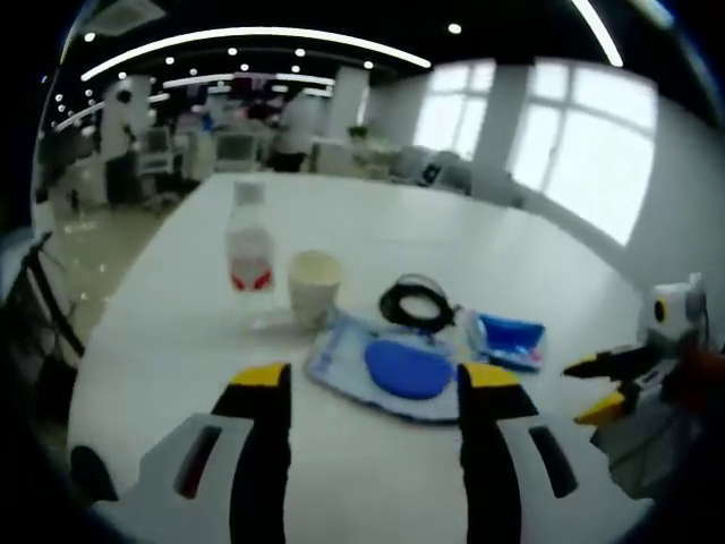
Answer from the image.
Between the paper cup and the plastic bottle, what's closest to the camera?
=> The plastic bottle.
How long is it, the paper cup? A rough figure will do.
=> 10 centimeters.
need width of the paper cup
A rough figure will do.
=> 5 centimeters.
